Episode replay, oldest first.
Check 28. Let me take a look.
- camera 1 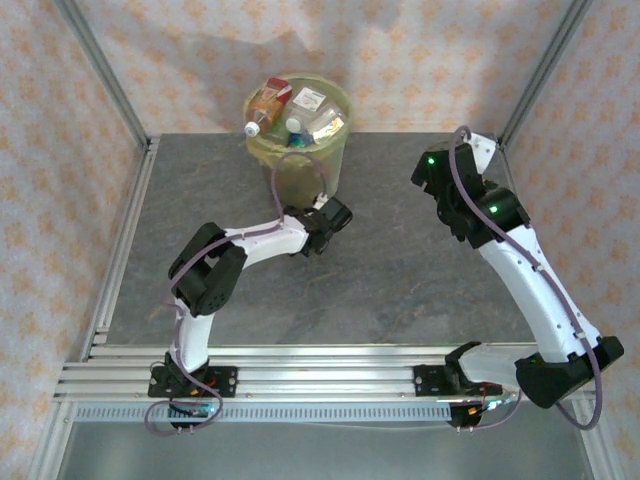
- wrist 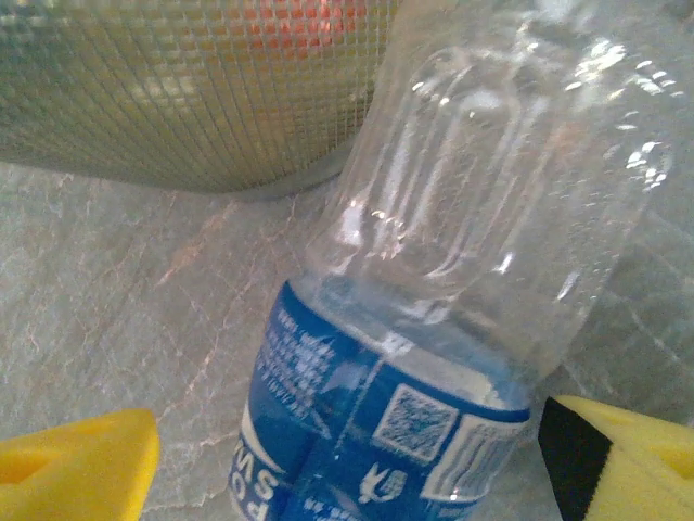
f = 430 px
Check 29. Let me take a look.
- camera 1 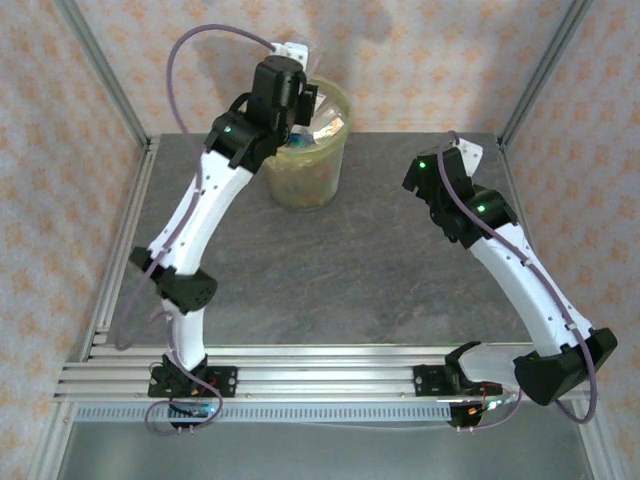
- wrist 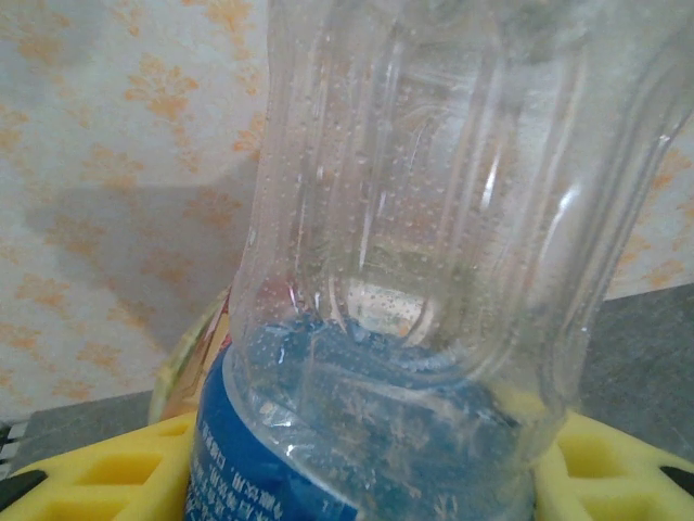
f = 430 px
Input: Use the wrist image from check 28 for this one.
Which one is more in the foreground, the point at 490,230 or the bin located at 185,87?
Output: the bin located at 185,87
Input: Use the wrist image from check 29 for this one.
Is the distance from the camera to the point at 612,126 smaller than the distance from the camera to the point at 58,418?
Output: yes
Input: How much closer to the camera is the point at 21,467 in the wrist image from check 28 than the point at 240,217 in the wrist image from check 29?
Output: 14.5 inches
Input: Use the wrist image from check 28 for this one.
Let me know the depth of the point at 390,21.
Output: 4.1 inches
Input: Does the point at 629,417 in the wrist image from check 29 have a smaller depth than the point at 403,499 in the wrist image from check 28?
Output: no
